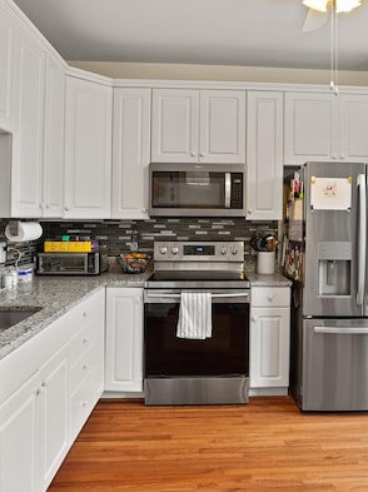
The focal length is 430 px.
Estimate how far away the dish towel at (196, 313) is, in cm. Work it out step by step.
Opposite edges: (194, 292), (194, 340)
Real size ~ 32.1 cm
Size in pixels = 340 - 292 = 48 px
Distance = focal length * real size / size in pixels = 430 * 32.1 / 48 = 287.6 cm
